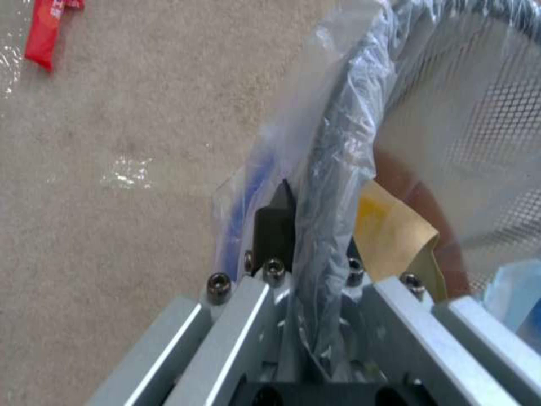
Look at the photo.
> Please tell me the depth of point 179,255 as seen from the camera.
432 millimetres
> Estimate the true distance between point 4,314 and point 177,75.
369 millimetres
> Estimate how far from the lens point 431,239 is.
141 millimetres
